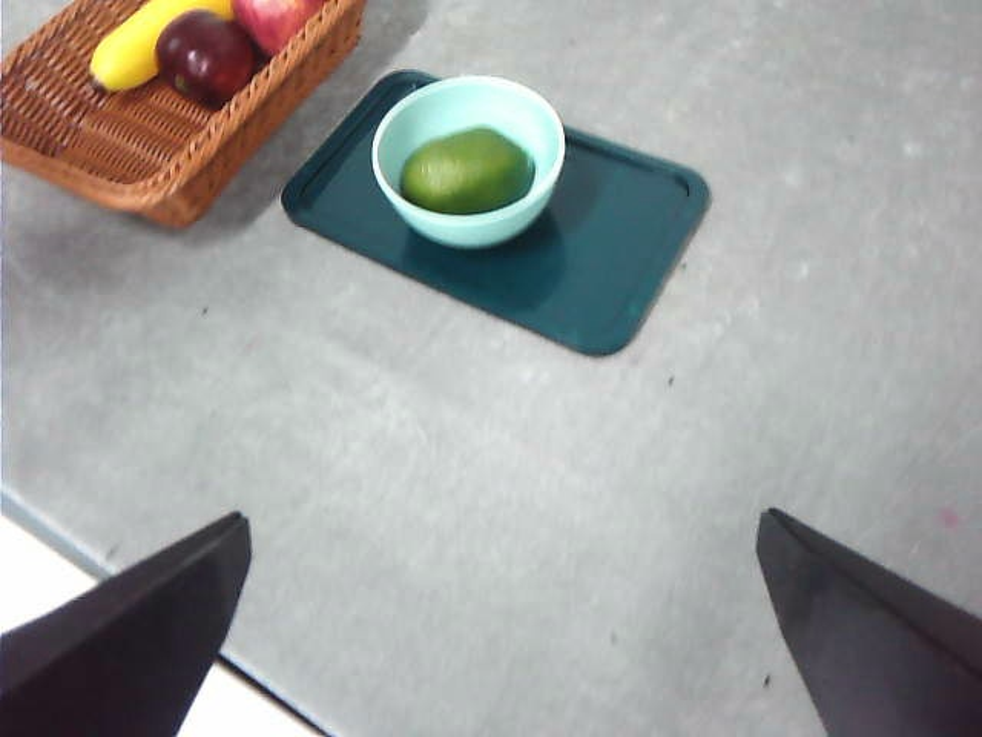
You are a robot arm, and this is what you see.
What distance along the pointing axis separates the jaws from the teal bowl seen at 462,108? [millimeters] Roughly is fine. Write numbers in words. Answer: three hundred ninety-one millimetres
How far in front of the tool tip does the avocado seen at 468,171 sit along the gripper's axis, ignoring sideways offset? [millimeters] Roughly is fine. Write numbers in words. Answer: three hundred thirty-six millimetres
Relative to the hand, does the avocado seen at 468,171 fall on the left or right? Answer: left
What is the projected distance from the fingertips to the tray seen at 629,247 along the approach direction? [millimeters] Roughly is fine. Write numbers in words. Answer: three hundred fifty-two millimetres
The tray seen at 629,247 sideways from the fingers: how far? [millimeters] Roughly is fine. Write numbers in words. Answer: right by eighty-four millimetres
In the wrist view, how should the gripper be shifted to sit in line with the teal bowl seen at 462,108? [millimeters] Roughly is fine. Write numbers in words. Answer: left by twenty-seven millimetres, then up by sixty-six millimetres
